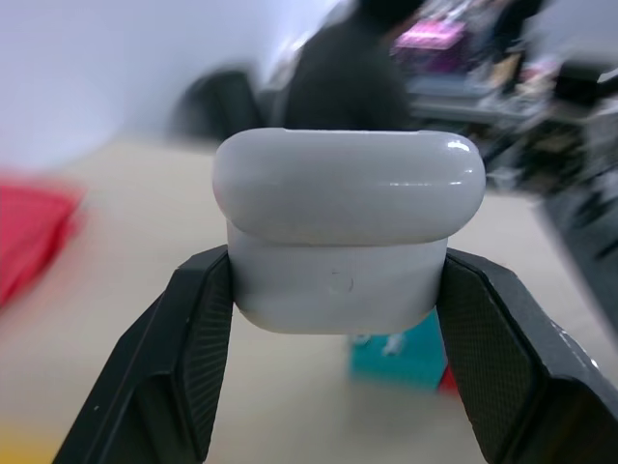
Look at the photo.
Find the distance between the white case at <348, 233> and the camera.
The white case at <348, 233> sits about 78 millimetres away.
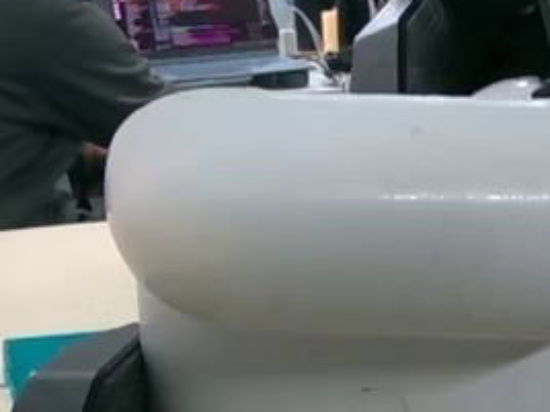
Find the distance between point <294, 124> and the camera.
Point <294, 124> sits about 77 millimetres away.
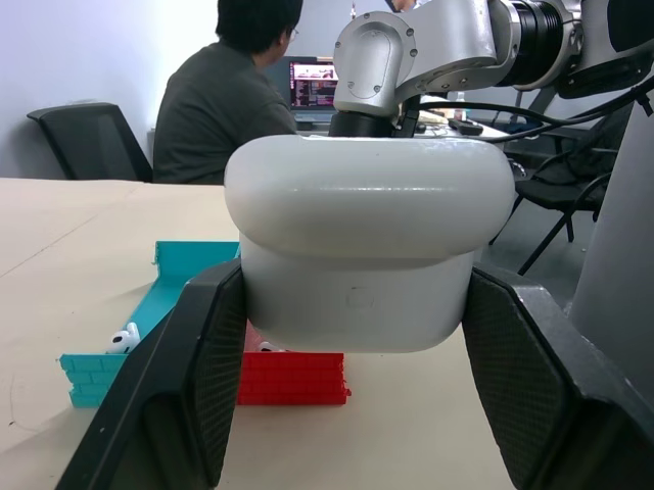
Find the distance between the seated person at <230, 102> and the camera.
The seated person at <230, 102> sits about 898 millimetres away.
